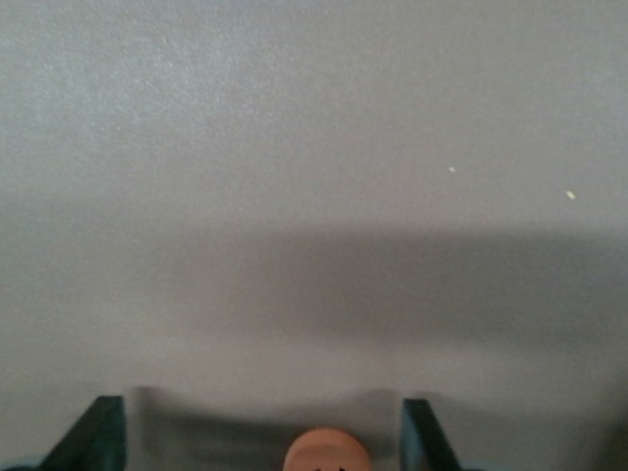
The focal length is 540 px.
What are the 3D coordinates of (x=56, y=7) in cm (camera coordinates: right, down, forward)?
(-7.3, -6.5, 14.9)

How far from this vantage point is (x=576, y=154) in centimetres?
14.9

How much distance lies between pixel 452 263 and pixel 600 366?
0.05m

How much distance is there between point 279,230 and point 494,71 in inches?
2.92

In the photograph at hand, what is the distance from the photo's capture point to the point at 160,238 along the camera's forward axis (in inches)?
6.10

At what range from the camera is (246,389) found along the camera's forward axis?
159 mm

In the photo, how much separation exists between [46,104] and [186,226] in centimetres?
5.4

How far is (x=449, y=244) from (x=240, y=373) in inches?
2.81

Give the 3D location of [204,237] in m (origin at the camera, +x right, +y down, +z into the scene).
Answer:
(-0.032, 0.001, 0.155)

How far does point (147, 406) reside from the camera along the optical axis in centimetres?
16.1

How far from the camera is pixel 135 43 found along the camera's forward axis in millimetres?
149

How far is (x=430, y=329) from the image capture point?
156 millimetres

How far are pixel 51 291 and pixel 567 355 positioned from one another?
5.97 inches

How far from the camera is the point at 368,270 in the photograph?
0.15 metres

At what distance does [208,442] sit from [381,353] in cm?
5.9

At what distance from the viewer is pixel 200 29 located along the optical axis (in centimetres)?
14.8

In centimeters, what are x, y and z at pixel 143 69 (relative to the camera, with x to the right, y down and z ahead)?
(-4.8, -4.7, 15.0)

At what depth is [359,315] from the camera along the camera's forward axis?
0.511ft
